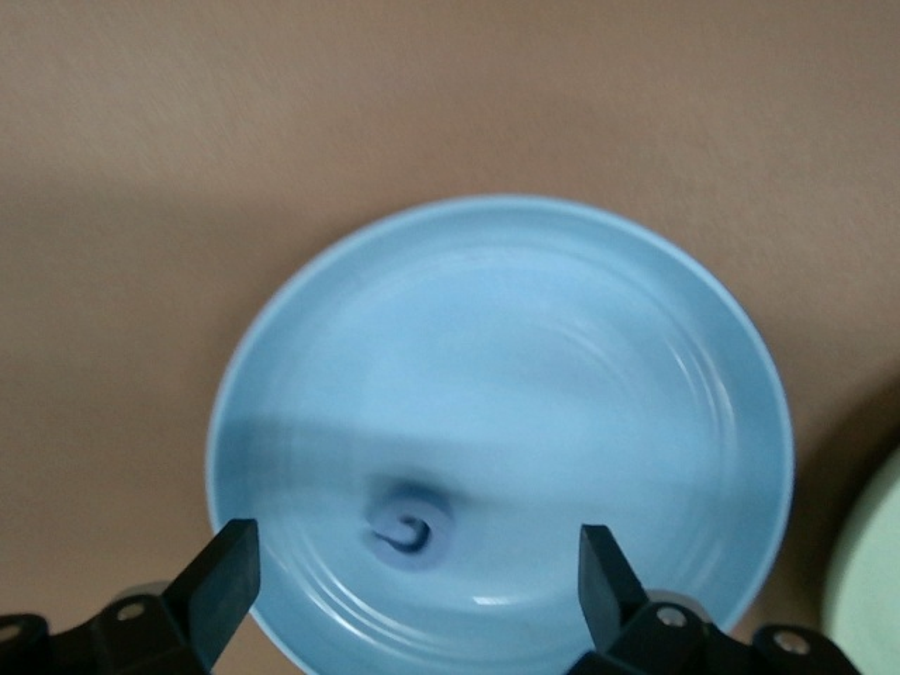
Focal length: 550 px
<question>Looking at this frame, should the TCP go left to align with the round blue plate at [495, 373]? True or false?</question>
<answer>false</answer>
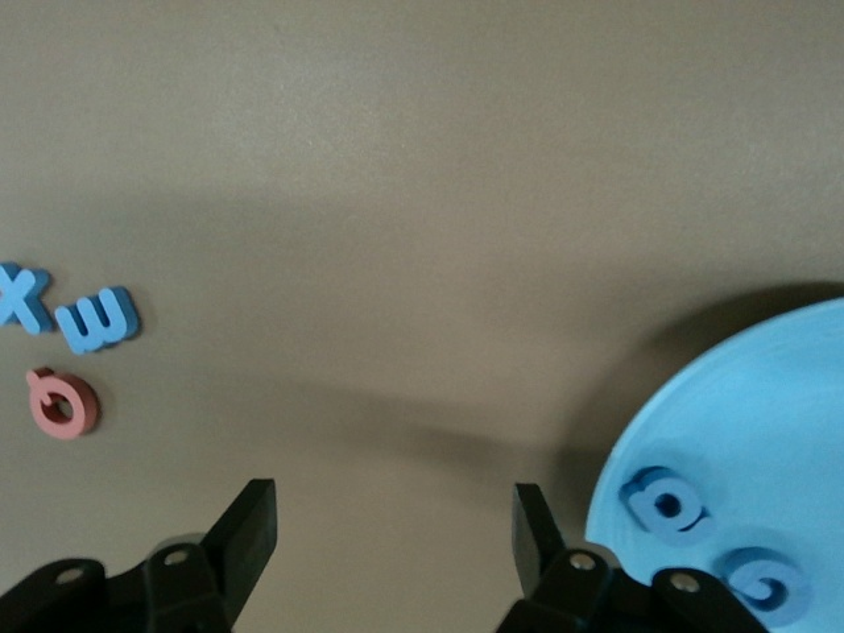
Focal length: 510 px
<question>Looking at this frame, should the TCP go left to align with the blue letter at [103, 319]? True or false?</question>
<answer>true</answer>
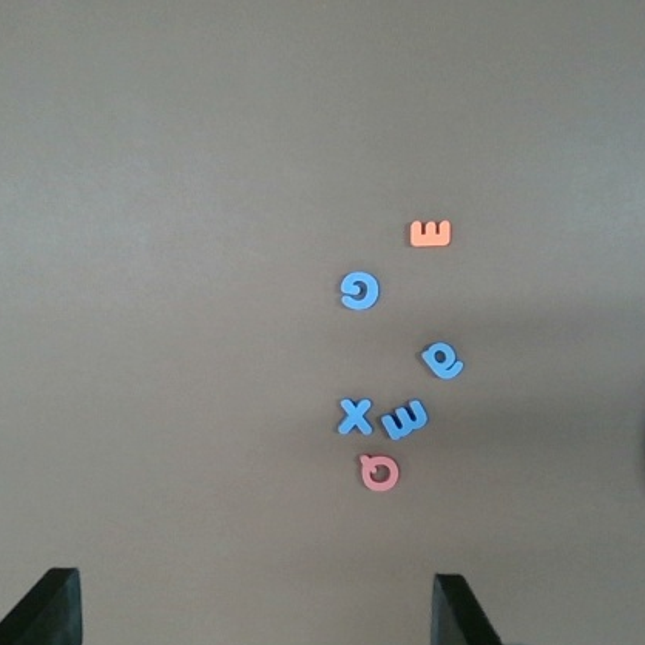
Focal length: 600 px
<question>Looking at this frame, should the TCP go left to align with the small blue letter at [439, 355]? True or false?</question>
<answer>false</answer>
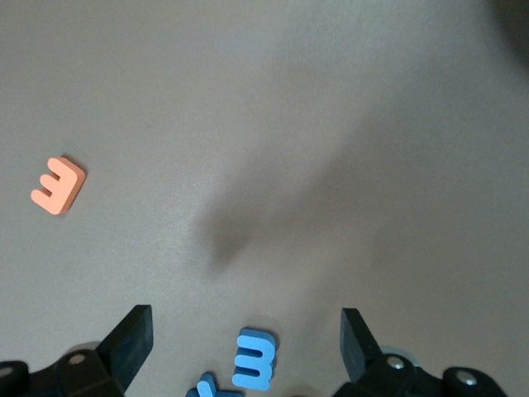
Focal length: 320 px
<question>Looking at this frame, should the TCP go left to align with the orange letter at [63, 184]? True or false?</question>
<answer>true</answer>
